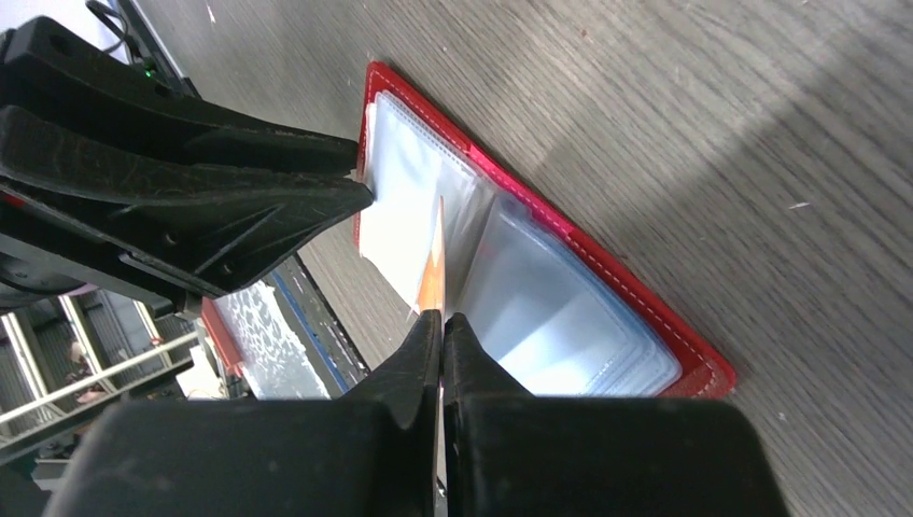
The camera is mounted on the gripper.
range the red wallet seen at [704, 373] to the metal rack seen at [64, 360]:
4252 mm
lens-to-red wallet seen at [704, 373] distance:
119 mm
